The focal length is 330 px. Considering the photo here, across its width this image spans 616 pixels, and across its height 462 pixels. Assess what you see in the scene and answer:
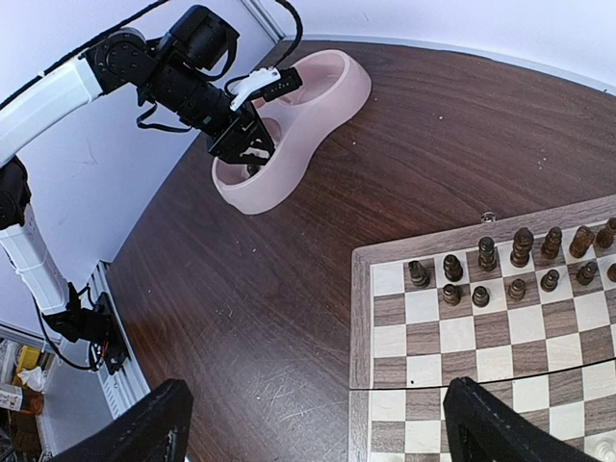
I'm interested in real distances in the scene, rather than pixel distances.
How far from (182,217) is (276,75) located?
0.329 meters

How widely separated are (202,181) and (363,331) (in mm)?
429

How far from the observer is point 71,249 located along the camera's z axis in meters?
0.637

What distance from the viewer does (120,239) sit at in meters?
0.716

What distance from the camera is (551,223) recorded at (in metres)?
0.243

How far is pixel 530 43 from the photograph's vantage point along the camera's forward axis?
330 millimetres

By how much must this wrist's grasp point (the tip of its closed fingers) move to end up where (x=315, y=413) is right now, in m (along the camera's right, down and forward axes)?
(0.001, 0.138, 0.212)

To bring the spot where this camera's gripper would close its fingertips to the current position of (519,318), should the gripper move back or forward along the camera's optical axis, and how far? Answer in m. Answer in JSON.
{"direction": "forward", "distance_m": 0.136}

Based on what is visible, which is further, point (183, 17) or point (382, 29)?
point (382, 29)

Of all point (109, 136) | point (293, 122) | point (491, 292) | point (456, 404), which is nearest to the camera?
point (456, 404)

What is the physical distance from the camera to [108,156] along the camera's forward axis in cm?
61.6

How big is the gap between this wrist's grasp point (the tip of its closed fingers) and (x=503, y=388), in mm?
206

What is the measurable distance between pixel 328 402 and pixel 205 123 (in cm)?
35.1

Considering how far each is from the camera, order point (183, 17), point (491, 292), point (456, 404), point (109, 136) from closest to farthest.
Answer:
point (456, 404), point (491, 292), point (183, 17), point (109, 136)

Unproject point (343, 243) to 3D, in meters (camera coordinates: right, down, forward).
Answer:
(0.035, 0.018, 0.378)

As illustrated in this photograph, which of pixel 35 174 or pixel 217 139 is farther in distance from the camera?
pixel 35 174

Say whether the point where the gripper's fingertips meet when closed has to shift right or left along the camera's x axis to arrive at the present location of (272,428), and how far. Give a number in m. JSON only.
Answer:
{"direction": "left", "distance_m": 0.046}

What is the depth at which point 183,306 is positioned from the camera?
1.545 ft

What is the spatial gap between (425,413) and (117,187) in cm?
73.8

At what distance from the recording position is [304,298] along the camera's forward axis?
14.64 inches

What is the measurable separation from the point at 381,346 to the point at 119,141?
66.8 cm

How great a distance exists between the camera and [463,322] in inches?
9.92

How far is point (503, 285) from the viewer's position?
247 mm

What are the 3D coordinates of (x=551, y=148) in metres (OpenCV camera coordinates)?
(0.266, -0.089, 0.289)

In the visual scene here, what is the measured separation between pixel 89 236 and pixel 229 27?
1.997 ft

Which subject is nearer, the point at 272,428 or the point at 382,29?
the point at 272,428

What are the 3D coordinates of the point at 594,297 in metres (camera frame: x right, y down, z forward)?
(0.235, 0.058, 0.198)
